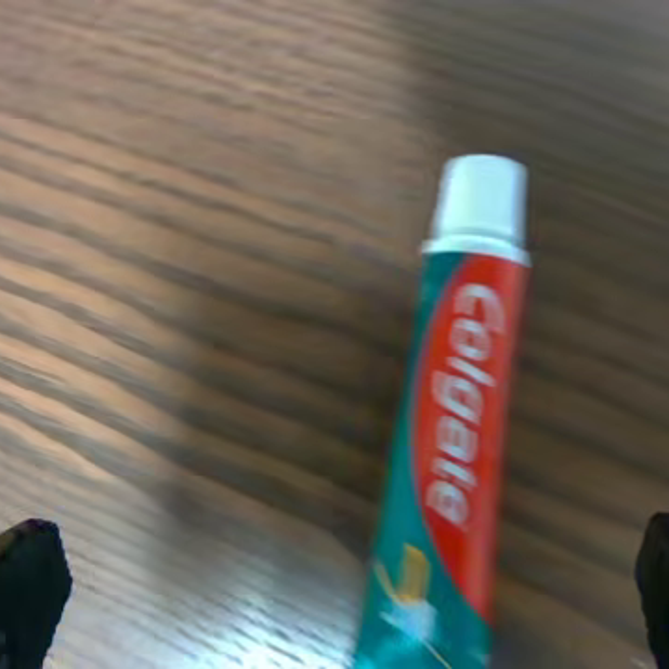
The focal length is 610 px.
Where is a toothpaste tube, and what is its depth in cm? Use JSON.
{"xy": [426, 619], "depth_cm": 11.9}
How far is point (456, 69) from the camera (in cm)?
15.6
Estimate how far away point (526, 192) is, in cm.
14.9
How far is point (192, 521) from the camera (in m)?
0.144
